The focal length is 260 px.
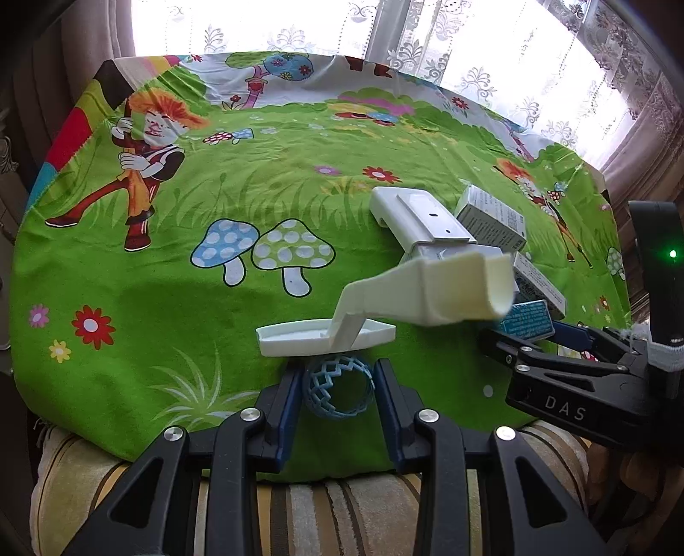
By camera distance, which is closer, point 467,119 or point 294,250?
point 294,250

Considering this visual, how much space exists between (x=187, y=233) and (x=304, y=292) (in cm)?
10.6

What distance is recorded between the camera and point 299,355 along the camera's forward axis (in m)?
0.11

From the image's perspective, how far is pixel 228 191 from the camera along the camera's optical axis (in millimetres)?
207

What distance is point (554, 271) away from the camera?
0.805ft

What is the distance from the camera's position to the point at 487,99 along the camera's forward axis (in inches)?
18.25

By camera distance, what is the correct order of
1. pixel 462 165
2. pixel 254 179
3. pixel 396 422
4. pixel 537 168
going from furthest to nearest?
pixel 537 168
pixel 462 165
pixel 254 179
pixel 396 422

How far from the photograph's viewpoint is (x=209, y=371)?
0.443 feet

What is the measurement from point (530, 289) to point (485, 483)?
0.18 metres

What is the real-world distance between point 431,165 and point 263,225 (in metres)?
0.23

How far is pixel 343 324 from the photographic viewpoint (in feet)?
0.35

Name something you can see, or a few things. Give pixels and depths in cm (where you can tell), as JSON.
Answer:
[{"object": "pale blue lattice ring", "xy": [338, 387]}, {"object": "white plastic scoop", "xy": [325, 336], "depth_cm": 11.3}]

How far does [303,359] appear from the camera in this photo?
4.61 inches

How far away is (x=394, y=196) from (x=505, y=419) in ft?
0.63

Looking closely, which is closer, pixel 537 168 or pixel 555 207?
pixel 555 207

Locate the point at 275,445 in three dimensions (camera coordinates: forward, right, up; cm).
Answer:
(6.9, -1.9, -4.5)

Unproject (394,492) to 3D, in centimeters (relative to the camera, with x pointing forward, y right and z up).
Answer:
(10.9, 3.0, -10.4)

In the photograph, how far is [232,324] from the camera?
0.15m
